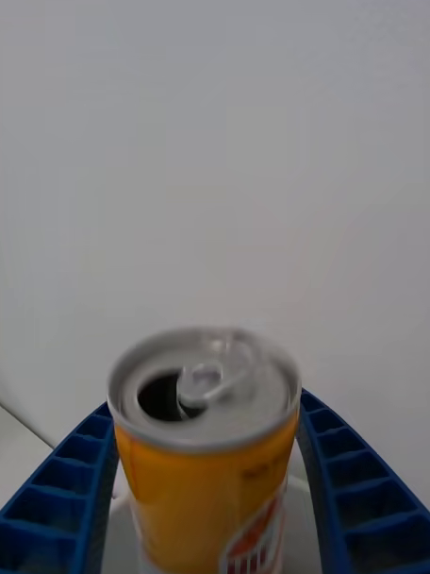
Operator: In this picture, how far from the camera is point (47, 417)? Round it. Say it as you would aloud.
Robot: fifty-six centimetres
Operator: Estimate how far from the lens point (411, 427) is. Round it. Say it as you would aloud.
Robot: twenty-six centimetres
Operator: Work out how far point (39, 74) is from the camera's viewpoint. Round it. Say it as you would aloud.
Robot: thirty-one centimetres
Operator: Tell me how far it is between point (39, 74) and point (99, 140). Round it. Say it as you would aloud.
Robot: eight centimetres
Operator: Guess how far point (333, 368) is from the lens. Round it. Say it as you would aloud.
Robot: twenty-seven centimetres
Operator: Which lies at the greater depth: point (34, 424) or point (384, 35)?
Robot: point (34, 424)
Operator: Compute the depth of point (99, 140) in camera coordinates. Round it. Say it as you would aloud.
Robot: thirty centimetres
